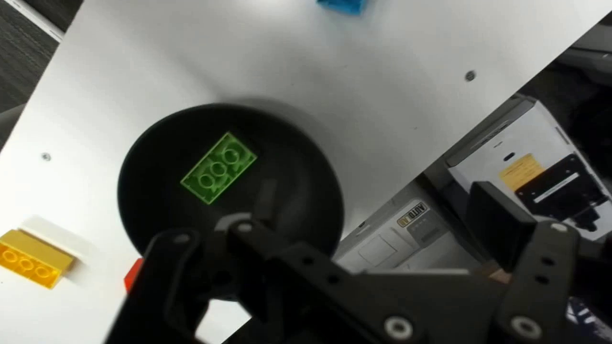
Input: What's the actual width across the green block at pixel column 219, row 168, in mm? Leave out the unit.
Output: 32
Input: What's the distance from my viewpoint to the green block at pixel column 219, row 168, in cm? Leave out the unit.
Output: 29.3
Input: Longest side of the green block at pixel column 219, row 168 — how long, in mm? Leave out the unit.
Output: 59
